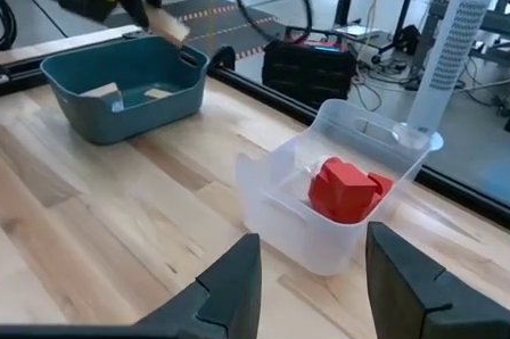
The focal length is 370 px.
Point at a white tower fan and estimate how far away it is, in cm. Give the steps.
Position in the image: (458, 19)
Endpoints: (431, 53), (463, 64)
Apparent size = sqrt((463 - 431)^2 + (64 - 53)^2) = 34 px
Actual size ≈ 16.3 cm
Distance = focal length * actual size / apparent size = 370 * 16.3 / 34 = 177.4 cm
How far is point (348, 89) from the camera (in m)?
2.242
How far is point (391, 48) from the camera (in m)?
3.121
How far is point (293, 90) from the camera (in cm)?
227.1
